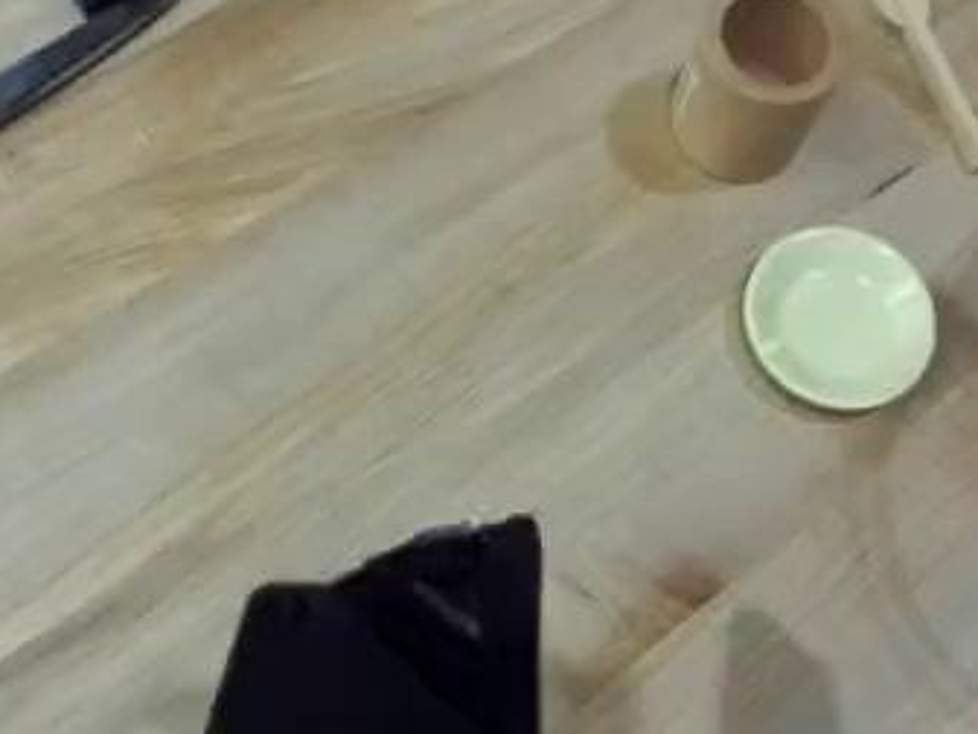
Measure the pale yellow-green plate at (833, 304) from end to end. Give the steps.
Real size ≈ 8.0 cm
Edge pixels: (743, 318), (935, 318)
Size in the image = 935 − 743 = 192 px
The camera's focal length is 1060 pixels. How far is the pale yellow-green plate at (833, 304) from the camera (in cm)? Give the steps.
Depth = focal length × real size ÷ size in the image = 1060 × 8.0 ÷ 192 = 44.2 cm
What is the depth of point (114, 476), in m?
0.388
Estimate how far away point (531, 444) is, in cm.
41.0
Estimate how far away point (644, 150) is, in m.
0.450
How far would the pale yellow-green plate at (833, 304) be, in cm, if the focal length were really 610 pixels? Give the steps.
Depth = focal length × real size ÷ size in the image = 610 × 8.0 ÷ 192 = 25.4 cm
